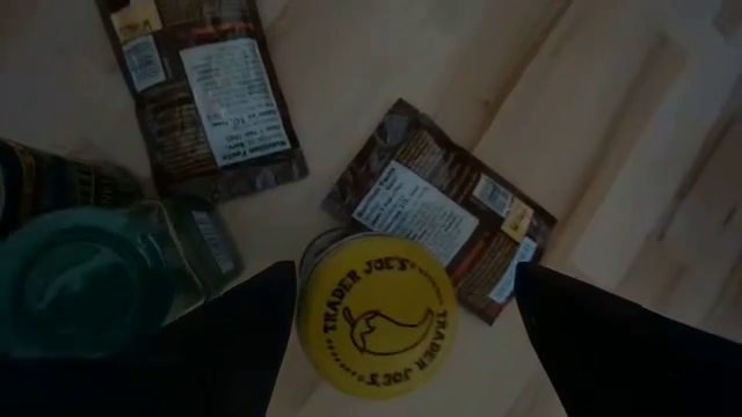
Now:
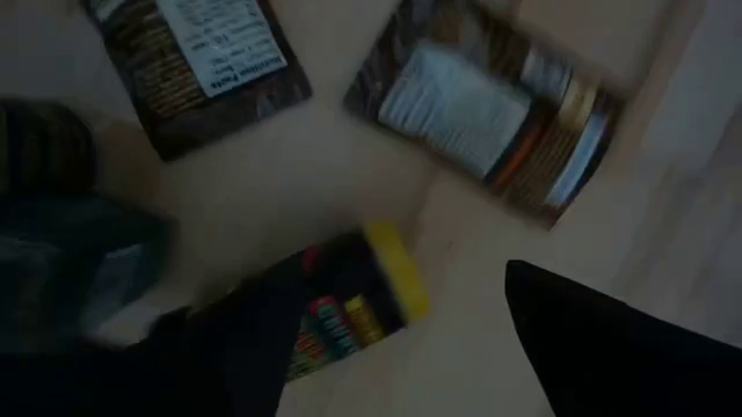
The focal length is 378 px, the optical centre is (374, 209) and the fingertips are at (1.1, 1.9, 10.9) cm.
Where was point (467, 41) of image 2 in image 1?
[430, 165]
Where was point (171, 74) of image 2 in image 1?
[189, 143]
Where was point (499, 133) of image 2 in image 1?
[453, 238]
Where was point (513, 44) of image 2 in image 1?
[467, 172]
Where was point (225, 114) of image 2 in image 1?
[230, 181]
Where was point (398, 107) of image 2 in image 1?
[370, 208]
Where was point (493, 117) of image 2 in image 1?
[447, 226]
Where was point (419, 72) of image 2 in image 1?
[389, 183]
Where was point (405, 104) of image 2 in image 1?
[376, 207]
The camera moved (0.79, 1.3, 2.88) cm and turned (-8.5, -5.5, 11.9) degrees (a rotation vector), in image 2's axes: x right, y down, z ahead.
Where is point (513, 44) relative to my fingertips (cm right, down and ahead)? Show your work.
In image 1: (467, 172)
Lens distortion: small
Corrected for the turn = (467, 172) rotated by (8.5, 5.5, -11.9) degrees = (493, 89)
Disparity in y = 89 - 44 = 45 px
Pixels from centre = 89 - 209 = -120 px
Depth = (focal length · move down - pixels from centre · move ahead) / disparity = (378 · 1.3 - (-120) · 2.88) / 45 = (491.4 - (-345.6)) / 45 = 837 / 45 = 18.6 cm
Right of the camera = (x - centre x) · depth / focal length = (513 - 374) · 18.6 / 378 = 6.8 cm
Down from the camera = (y - centre y) · depth / focal length = (44 - 209) · 18.6 / 378 = -8.1 cm
From the fingertips = (right, down, depth) - fingertips = (6.8, -8.1, 18.6) - (1.1, 1.9, 10.9) = (5.7, -10.0, 7.7) cm
Between the fingers? no
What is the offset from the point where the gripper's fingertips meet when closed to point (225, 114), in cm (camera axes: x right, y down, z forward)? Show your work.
In image 1: (230, 181)
Lens distortion: small
Corrected for the turn = (230, 181) rotated by (8.5, 5.5, -11.9) degrees = (260, 152)
Disparity in y = 152 - 114 = 38 px
Pixels from centre = 152 - 209 = -57 px
Depth = (focal length · move down - pixels from centre · move ahead) / disparity = (378 · 1.3 - (-57) · 2.88) / 38 = (491.4 - (-164.16)) / 38 = 655.56 / 38 = 17.3 cm
Right of the camera = (x - centre x) · depth / focal length = (225 - 374) · 17.3 / 378 = -6.8 cm
Down from the camera = (y - centre y) · depth / focal length = (114 - 209) · 17.3 / 378 = -4.3 cm
From the fingertips = (right, down, depth) - fingertips = (-6.8, -4.3, 17.3) - (1.1, 1.9, 10.9) = (-7.9, -6.2, 6.4) cm
Between the fingers? no
